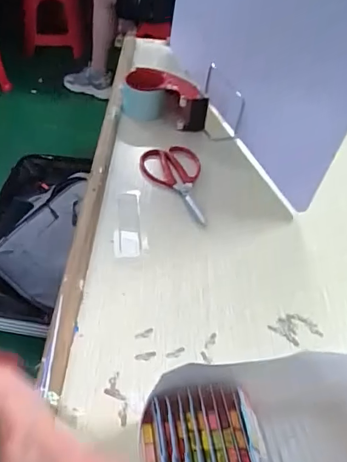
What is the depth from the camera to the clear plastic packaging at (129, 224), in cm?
62.4
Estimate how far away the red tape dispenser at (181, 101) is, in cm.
80.4
